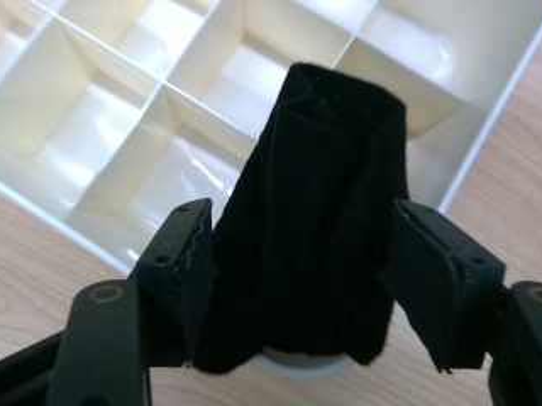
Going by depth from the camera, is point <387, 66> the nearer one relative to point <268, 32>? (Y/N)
Y.
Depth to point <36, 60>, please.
164 mm.
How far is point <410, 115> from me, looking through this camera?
192 mm.
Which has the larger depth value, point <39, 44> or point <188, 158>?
Point <188, 158>.
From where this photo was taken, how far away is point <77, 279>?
193 mm.
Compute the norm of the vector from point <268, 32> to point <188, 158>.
81 mm.
